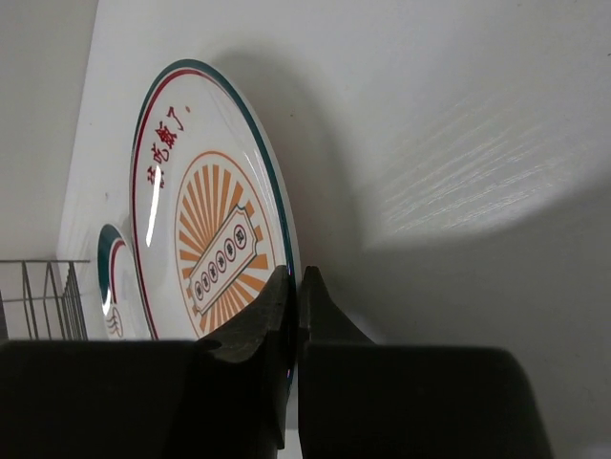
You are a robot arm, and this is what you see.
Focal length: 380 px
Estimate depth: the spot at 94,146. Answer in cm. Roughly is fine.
43 cm
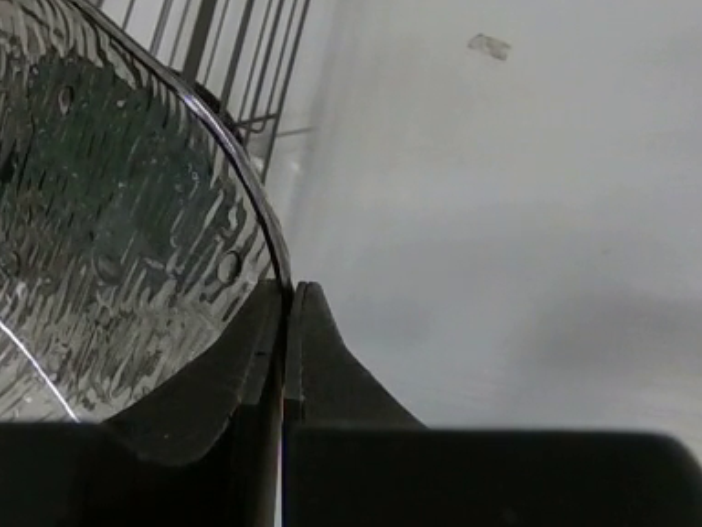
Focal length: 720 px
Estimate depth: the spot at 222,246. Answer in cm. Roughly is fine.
16 cm
